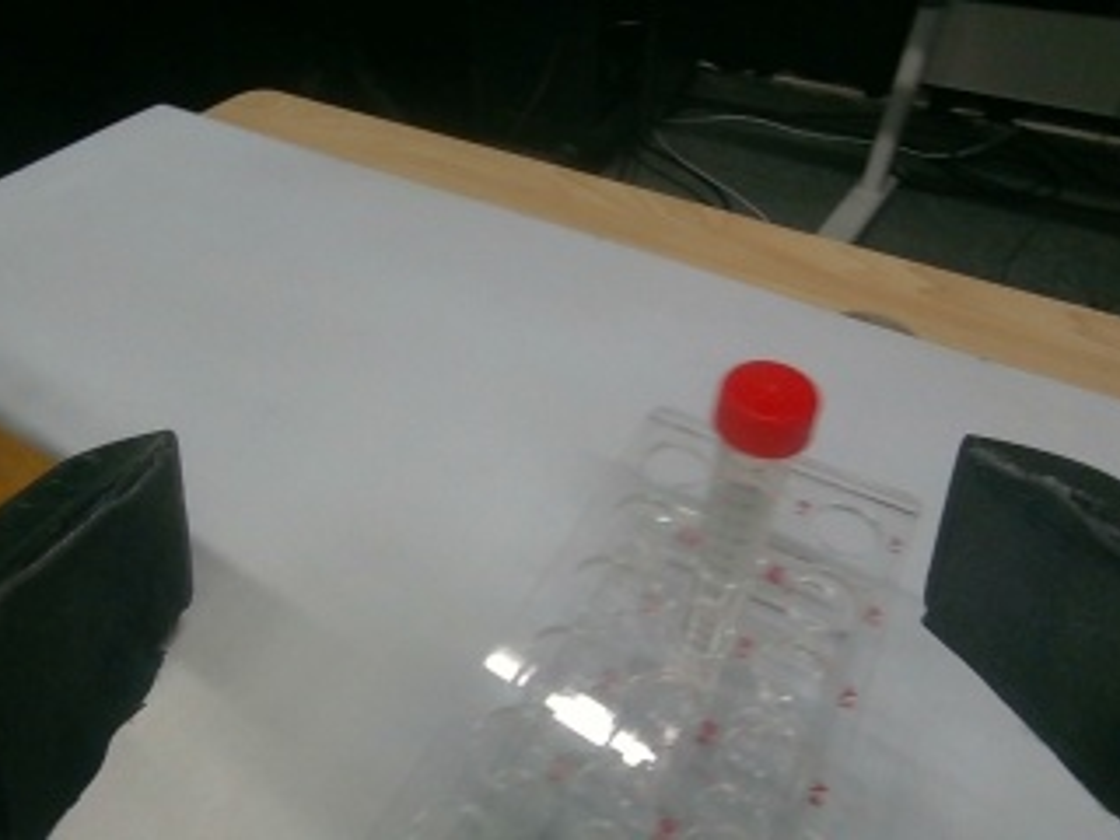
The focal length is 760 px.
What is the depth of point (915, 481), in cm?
30.1
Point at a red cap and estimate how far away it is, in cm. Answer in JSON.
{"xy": [771, 397], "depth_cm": 15.9}
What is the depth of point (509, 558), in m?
0.285
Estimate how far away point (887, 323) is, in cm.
39.8
